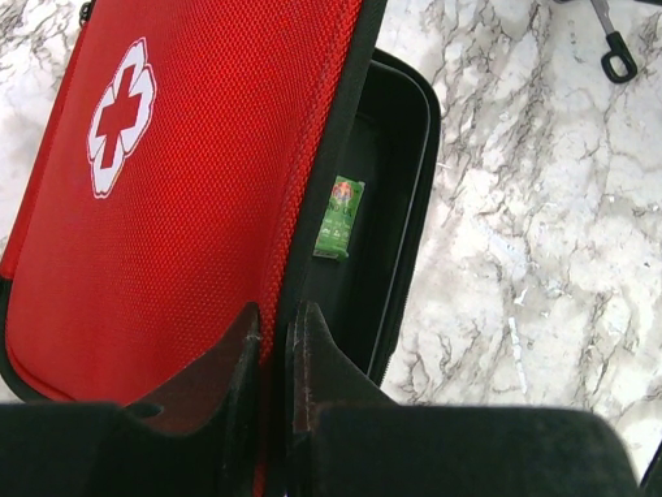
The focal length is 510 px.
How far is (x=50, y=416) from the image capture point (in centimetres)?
3.3

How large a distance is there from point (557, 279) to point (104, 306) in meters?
0.380

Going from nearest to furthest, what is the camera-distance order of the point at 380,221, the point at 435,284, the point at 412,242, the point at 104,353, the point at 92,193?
the point at 104,353 → the point at 92,193 → the point at 412,242 → the point at 380,221 → the point at 435,284

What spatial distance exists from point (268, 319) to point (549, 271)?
375 millimetres

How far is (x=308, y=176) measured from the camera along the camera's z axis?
0.443 ft

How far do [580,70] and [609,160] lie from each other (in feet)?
0.284

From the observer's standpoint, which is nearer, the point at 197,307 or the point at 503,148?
the point at 197,307

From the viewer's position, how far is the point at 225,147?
15.6cm

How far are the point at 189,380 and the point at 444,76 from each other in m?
0.414

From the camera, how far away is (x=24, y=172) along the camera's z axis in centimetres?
35.6

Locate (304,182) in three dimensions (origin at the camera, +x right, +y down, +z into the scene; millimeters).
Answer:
(-7, -17, 135)

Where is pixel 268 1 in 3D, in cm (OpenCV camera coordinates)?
(-1.9, -7.5, 15.4)

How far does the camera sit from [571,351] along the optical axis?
43.9cm

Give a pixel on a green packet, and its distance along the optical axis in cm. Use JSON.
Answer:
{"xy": [338, 217], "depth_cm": 36.1}

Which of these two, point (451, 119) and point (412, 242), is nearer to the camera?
point (412, 242)

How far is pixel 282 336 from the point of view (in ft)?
0.374

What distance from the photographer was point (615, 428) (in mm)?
438

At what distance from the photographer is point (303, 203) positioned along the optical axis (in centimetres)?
13.4

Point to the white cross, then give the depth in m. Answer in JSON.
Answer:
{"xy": [120, 119], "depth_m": 0.195}
